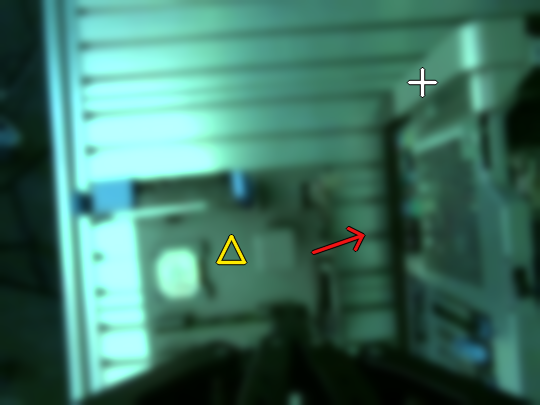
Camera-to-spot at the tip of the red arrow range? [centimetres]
37.5

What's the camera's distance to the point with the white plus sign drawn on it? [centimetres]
26.4

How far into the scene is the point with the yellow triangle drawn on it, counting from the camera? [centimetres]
36.4

